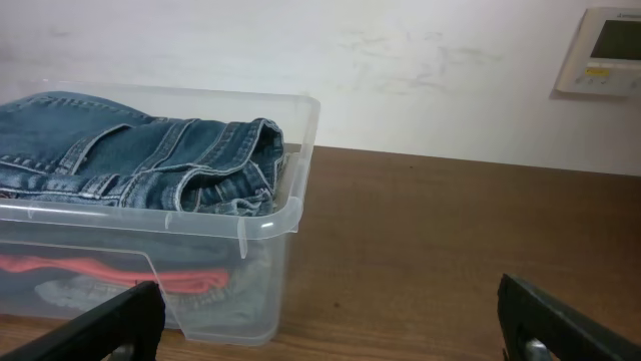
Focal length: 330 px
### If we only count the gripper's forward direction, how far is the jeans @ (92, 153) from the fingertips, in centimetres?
16.2 cm.

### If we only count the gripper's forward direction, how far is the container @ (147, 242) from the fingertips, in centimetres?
9.4 cm.

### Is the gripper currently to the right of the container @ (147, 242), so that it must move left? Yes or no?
Yes.

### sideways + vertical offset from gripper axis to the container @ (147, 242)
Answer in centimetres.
10.6 cm to the left and 4.8 cm down.

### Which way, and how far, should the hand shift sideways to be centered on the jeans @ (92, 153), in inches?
6.9 in to the left.

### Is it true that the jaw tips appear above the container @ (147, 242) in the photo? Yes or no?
No.

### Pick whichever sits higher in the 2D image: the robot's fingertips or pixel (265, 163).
Pixel (265, 163).

